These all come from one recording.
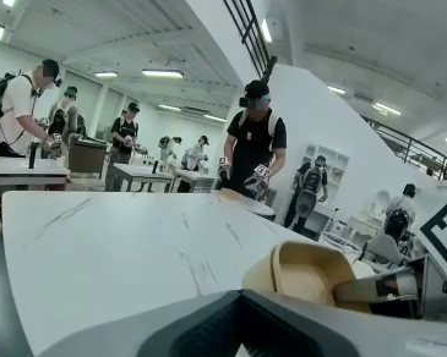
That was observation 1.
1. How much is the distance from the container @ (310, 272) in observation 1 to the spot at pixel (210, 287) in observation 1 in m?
0.14
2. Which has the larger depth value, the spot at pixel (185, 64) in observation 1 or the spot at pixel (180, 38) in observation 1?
spot at pixel (185, 64) in observation 1
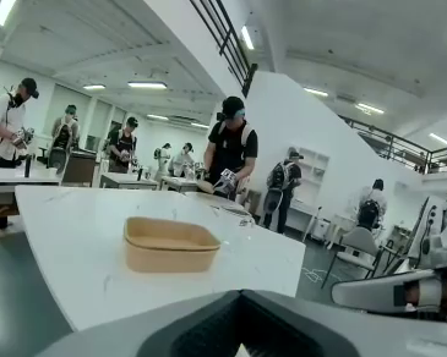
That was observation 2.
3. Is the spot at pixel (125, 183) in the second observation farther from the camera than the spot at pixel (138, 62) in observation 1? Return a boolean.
false
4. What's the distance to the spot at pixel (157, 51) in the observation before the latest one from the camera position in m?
3.33
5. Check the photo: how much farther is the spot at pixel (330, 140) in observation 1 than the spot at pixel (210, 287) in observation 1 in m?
3.40
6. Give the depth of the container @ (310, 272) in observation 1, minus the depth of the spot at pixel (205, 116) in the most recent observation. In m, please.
-5.13
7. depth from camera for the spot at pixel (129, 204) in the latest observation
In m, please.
0.55
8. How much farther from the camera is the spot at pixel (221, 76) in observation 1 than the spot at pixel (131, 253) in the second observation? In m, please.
3.54
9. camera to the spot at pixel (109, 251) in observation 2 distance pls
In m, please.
0.28
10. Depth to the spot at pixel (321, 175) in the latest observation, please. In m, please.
3.76
